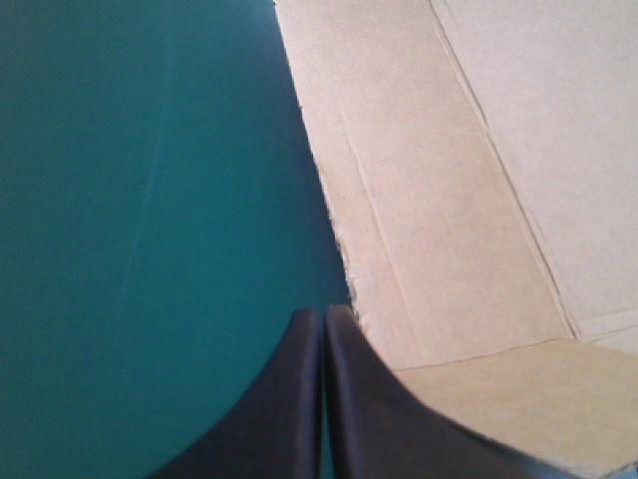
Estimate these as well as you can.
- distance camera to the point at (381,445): 6 centimeters
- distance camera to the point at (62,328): 28 centimeters
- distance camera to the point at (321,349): 10 centimeters
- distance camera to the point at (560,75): 27 centimeters
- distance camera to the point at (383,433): 7 centimeters
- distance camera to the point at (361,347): 9 centimeters
